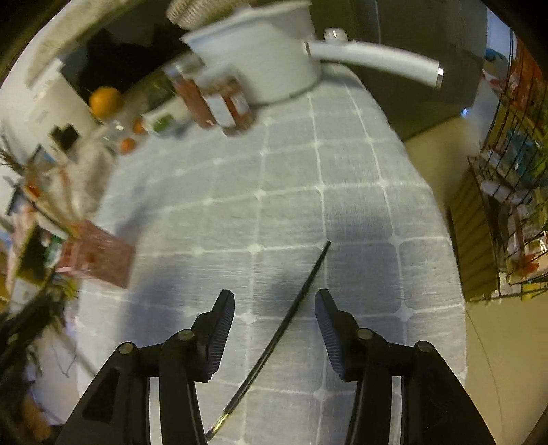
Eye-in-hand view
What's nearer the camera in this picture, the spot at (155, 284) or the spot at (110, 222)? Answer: The spot at (155, 284)
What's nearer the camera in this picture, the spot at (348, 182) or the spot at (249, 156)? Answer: The spot at (348, 182)
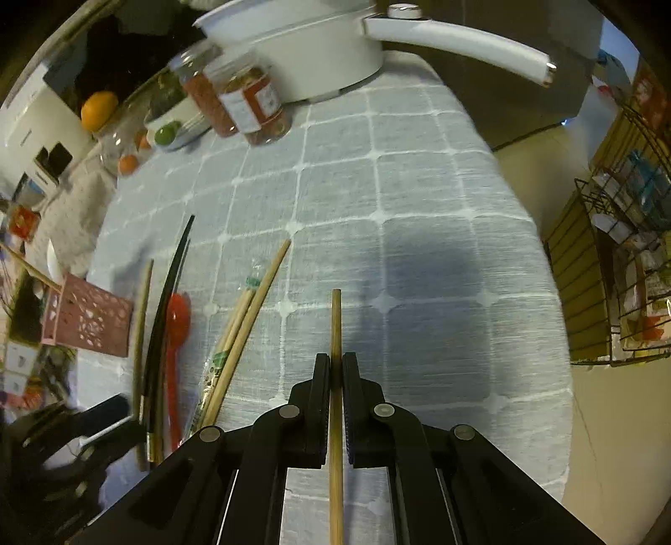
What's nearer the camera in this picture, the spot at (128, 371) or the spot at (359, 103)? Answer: The spot at (128, 371)
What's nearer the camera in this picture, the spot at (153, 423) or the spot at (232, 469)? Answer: The spot at (232, 469)
